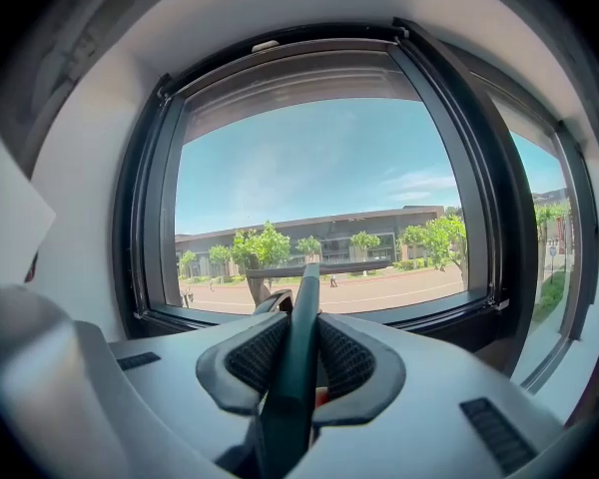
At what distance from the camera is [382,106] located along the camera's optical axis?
0.62 m

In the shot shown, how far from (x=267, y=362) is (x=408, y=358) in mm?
75

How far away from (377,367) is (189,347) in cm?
7.6

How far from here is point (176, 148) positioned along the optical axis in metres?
0.43

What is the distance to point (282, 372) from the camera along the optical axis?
70 mm

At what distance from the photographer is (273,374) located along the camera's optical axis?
74 mm

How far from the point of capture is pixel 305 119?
632 mm

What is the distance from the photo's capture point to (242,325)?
7.7cm

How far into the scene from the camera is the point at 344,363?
6.8 centimetres

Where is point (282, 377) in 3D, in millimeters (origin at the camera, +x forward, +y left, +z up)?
(67, 10, -77)

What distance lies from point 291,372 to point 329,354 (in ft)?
0.09

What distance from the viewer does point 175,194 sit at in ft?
1.51

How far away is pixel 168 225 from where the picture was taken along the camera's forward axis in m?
0.44

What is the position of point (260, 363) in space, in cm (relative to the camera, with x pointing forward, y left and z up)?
(6.9, 2.2, -6.9)

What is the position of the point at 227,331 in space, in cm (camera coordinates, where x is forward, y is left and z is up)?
(6.7, 3.7, -4.8)
